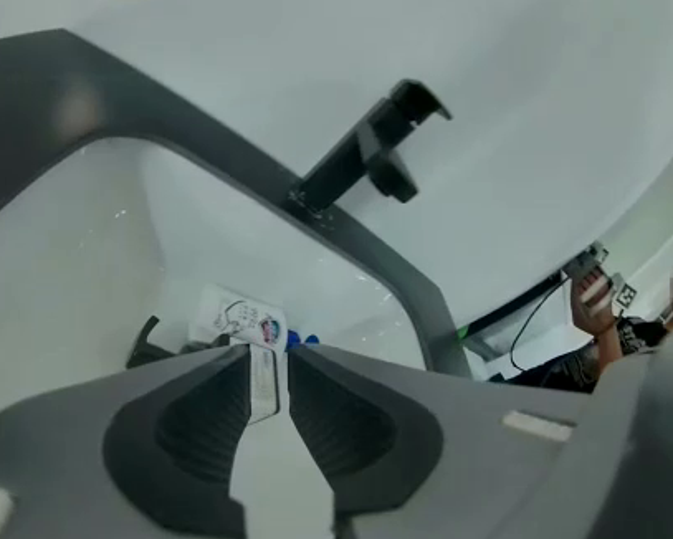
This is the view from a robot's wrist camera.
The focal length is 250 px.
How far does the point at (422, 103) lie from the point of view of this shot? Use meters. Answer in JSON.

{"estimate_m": 0.201}

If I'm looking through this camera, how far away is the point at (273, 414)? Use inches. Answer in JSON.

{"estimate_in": 8.6}

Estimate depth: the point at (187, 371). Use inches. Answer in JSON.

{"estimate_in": 3.0}

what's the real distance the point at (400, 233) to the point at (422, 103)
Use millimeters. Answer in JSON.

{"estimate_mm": 259}

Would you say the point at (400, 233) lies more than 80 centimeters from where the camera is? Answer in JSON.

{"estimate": false}

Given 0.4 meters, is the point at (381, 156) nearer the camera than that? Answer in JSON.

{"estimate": true}

